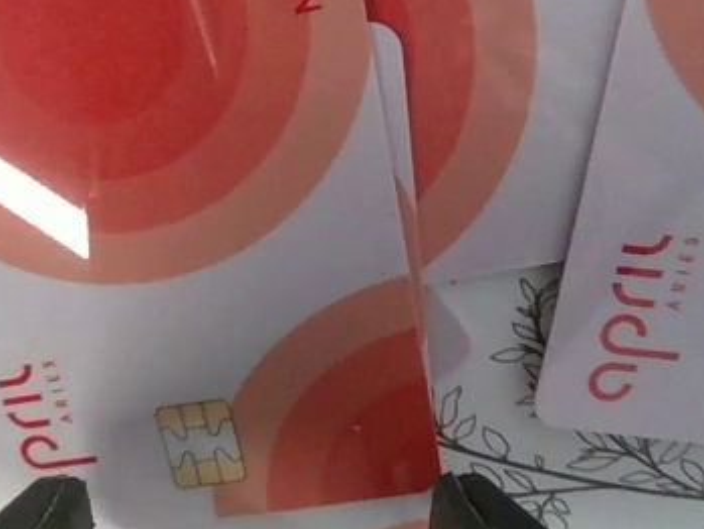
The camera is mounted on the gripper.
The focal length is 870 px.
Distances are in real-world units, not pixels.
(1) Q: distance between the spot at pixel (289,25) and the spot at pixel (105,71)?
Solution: 1.9 cm
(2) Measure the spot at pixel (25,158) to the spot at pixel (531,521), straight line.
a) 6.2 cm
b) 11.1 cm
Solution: a) 6.2 cm
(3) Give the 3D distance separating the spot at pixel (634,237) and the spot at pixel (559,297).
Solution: 1.0 cm
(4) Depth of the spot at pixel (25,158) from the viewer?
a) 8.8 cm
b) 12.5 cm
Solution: a) 8.8 cm
